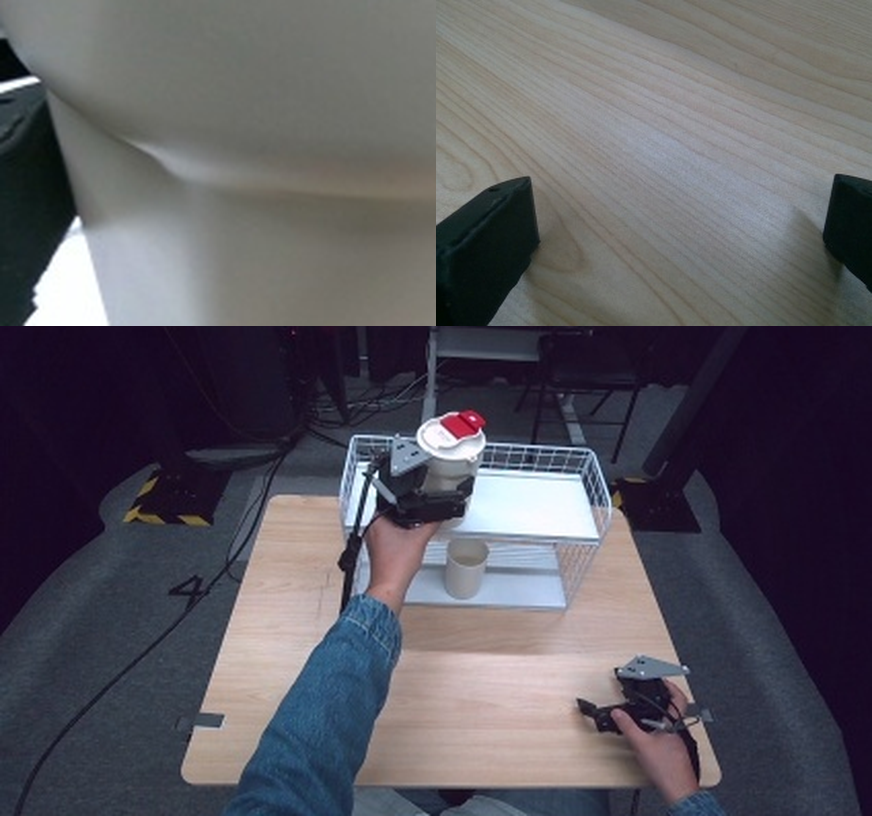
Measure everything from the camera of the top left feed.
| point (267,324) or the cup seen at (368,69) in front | cup seen at (368,69) |
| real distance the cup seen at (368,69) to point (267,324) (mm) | 35 |
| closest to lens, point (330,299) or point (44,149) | point (330,299) |
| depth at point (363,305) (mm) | 65 |
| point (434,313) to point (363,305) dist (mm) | 9 |
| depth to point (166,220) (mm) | 66 |
